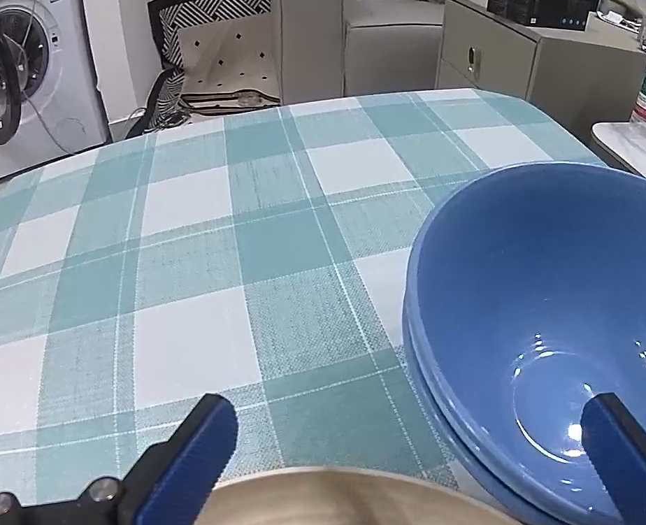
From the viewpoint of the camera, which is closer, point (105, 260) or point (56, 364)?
point (56, 364)

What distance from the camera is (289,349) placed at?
237 mm

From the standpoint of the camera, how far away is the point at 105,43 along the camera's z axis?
1.182m

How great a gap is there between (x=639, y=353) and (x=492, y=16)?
786 mm

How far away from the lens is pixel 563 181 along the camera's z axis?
0.567ft

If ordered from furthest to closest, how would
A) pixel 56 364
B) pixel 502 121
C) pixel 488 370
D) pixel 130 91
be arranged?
pixel 130 91 > pixel 502 121 > pixel 56 364 > pixel 488 370

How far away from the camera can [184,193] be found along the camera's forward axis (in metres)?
0.353

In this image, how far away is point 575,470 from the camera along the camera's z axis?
0.146 m

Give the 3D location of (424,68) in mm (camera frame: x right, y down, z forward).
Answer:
(288, -597, 1188)

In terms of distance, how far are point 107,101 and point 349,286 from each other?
4.789 feet

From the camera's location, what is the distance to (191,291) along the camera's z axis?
0.273m

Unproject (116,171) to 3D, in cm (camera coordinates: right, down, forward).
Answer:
(-21.3, -9.1, 39.3)

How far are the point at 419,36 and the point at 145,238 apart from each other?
3.593 ft

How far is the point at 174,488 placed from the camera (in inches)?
3.02

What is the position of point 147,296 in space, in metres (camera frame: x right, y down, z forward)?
(-0.120, 0.021, 0.273)

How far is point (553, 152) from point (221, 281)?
335 mm

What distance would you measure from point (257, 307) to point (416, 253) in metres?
0.145

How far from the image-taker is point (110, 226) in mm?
330

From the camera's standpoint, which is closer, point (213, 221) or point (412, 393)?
point (412, 393)

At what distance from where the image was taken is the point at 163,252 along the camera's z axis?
11.90 inches

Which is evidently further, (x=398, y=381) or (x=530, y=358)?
(x=398, y=381)

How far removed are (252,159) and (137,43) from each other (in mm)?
1356

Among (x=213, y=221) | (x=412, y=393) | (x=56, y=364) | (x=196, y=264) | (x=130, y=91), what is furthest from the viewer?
(x=130, y=91)
